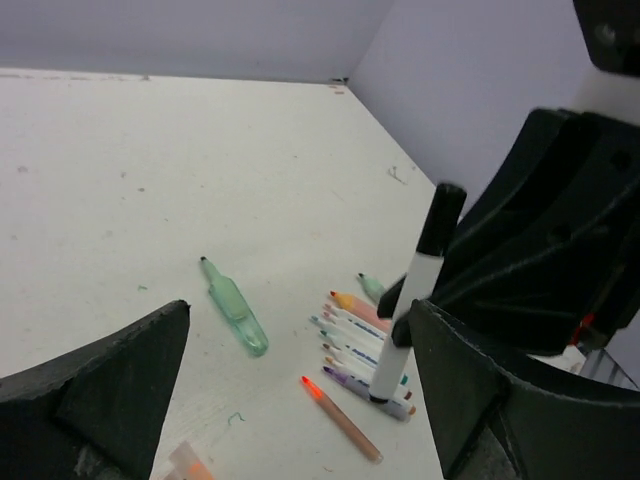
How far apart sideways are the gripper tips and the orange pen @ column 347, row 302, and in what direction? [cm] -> 3.4 to the right
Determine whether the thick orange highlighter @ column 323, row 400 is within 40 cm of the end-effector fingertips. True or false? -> true
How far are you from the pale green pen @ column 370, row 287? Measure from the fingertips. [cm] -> 35.3
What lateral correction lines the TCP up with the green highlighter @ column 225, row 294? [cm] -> 9.1 to the left
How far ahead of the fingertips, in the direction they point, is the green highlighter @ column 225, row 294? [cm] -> 14.0
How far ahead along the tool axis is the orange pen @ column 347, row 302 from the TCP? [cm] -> 17.2
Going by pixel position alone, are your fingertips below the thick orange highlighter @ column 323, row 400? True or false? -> false
